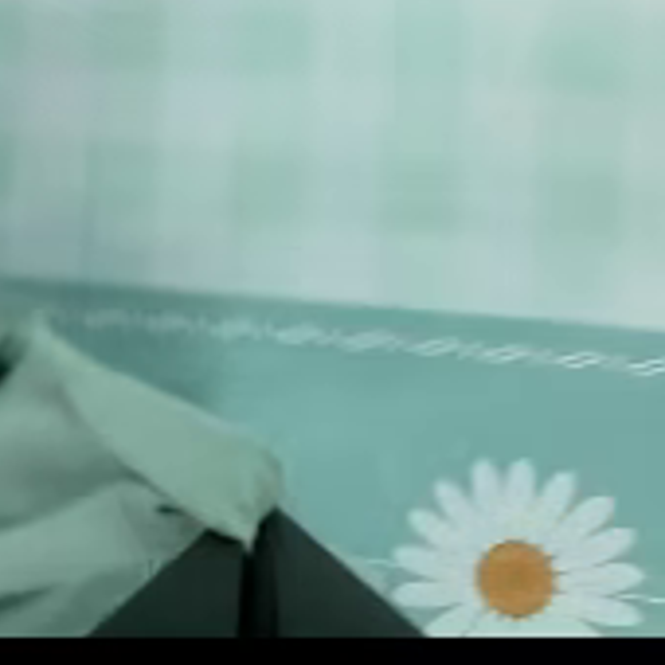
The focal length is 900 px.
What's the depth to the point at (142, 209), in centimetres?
48.8 centimetres.
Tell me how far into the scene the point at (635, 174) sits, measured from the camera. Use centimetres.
48.8 centimetres.
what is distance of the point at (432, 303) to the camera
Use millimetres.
483 millimetres.
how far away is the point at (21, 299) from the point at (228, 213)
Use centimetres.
12.5 centimetres.
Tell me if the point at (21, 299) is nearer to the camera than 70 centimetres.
Yep.
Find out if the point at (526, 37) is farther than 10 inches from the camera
Yep.
